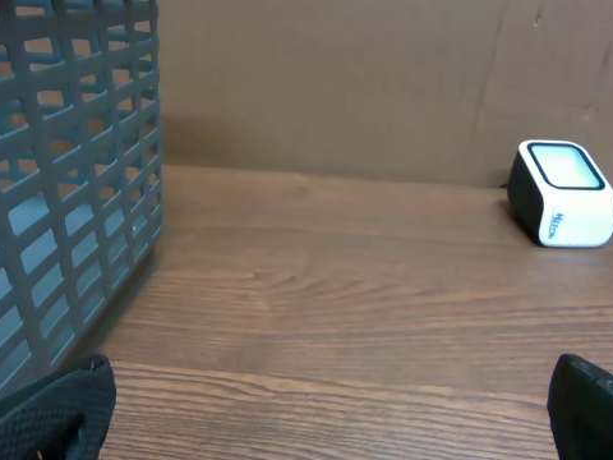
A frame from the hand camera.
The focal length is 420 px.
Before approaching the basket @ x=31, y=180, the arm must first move fourteen centimetres to the left and one centimetre up.
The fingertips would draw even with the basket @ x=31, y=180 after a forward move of twelve centimetres.
